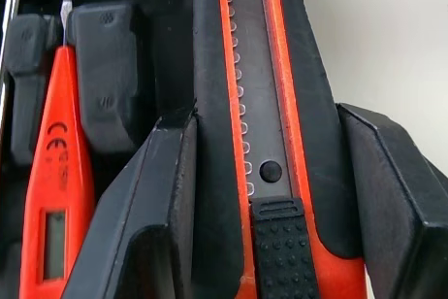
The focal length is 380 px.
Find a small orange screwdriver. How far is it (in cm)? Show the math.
Pixel: (59, 194)
Edge pixels: (29, 184), (93, 193)
Size in pixels = sqrt((93 - 29)^2 + (193 - 184)^2) = 65 px
Real size ≈ 1.7 cm
Depth = focal length * real size / size in pixels = 380 * 1.7 / 65 = 9.9 cm
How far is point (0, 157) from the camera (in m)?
0.109
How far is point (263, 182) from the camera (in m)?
0.082
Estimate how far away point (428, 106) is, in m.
0.131
